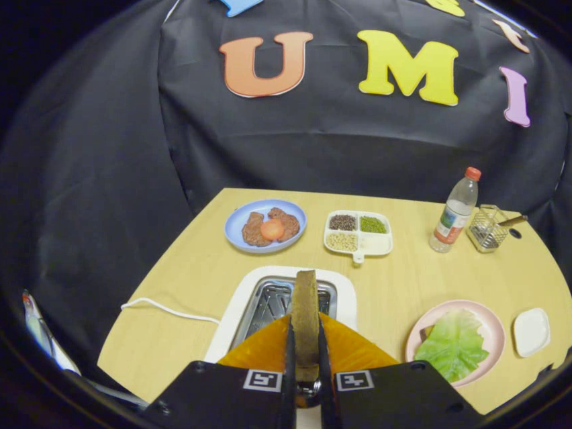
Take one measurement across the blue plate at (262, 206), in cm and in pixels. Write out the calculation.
Real span ≈ 20.2 cm
Opposite edges: (224, 226), (305, 226)
Span in pixels = 305 - 224 = 81 px
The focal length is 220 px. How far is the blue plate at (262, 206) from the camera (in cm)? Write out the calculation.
Depth = focal length × real span / span in pixels = 220 × 20.2 / 81 = 54.9 cm
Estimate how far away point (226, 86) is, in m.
0.558
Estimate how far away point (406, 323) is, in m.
0.307
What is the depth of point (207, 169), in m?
0.734
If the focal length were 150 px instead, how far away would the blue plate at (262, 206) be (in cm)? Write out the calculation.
Depth = focal length × real span / span in pixels = 150 × 20.2 / 81 = 37.4 cm
